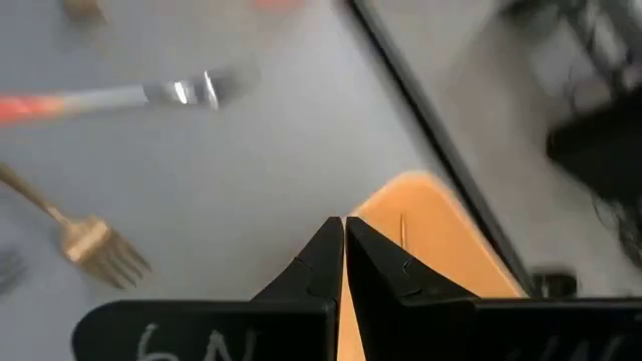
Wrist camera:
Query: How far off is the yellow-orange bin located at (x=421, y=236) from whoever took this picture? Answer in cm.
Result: 27.2
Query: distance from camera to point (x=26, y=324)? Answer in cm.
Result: 18.3
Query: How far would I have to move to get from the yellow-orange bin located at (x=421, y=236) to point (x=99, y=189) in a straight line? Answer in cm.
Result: 24.4
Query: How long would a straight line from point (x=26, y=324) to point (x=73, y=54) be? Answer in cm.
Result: 18.8
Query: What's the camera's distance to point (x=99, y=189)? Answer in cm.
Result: 22.1
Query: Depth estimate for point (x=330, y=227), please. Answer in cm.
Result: 9.6
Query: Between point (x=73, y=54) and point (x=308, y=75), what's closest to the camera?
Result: point (x=73, y=54)
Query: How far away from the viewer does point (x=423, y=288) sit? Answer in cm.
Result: 6.3
